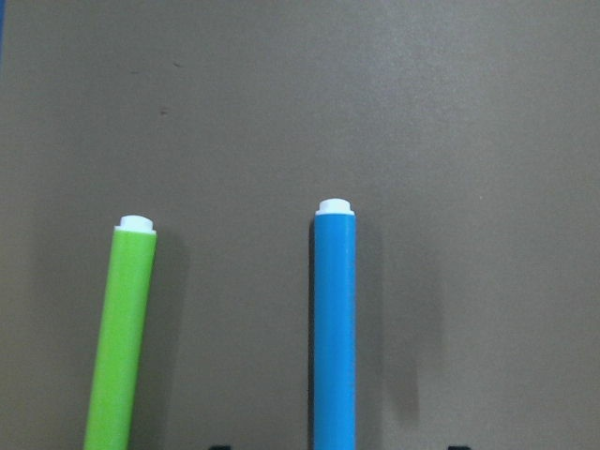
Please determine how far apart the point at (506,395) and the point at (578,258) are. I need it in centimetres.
It comes to 6.2 centimetres.
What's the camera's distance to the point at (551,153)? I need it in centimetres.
The point at (551,153) sits about 17.8 centimetres away.
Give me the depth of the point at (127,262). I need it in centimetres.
15.7 centimetres, roughly.
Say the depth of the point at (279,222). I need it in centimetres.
Maybe 17.4 centimetres.
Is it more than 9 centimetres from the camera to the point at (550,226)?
Yes.
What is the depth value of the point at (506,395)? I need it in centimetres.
The camera is 17.0 centimetres from the point at (506,395).
